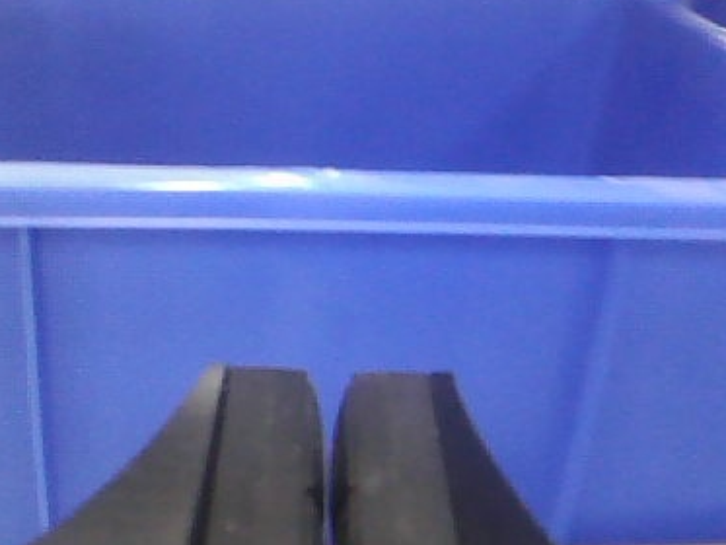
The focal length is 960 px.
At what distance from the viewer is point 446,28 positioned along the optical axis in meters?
0.620

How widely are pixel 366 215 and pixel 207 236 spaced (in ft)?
0.170

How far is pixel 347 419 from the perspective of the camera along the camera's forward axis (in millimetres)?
106

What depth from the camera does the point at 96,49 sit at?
0.591 meters

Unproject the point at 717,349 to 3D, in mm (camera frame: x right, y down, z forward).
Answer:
(128, 27, 363)

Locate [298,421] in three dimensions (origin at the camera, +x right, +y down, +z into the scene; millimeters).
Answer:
(-7, 16, 106)

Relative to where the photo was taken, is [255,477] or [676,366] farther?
[676,366]

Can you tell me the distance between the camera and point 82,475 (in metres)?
0.353

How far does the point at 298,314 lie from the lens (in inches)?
12.94

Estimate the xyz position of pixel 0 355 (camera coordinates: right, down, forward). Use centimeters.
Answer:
(-12.2, 2.8, 32.0)

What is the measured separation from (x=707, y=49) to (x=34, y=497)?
410 millimetres

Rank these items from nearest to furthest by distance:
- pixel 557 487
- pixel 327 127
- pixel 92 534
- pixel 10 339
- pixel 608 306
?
pixel 92 534 < pixel 10 339 < pixel 608 306 < pixel 557 487 < pixel 327 127

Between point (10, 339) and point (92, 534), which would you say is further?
point (10, 339)

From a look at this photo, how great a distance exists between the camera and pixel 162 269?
31.1 cm

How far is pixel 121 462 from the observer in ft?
1.156

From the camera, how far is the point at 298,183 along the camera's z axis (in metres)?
0.298

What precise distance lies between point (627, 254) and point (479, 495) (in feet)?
0.836

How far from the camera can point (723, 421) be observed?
0.380 meters

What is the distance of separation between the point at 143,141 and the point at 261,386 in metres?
0.534

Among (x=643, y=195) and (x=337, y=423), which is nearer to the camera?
(x=337, y=423)

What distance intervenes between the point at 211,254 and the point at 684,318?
0.170m

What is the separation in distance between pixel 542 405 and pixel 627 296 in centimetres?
5.2

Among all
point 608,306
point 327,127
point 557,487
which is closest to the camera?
point 608,306
